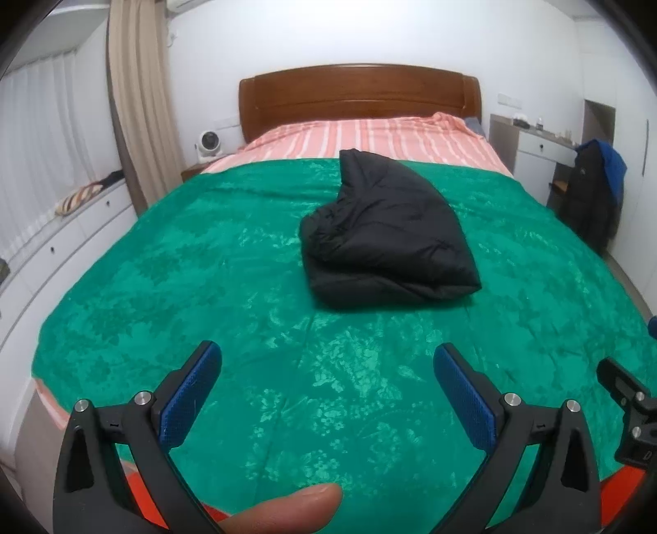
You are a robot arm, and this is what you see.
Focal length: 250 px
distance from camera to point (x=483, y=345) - 29.0 cm
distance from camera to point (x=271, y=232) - 58.1 cm
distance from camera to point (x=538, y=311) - 31.4 cm
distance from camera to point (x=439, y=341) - 30.7 cm
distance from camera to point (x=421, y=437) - 21.2 cm
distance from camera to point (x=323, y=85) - 150.7 cm
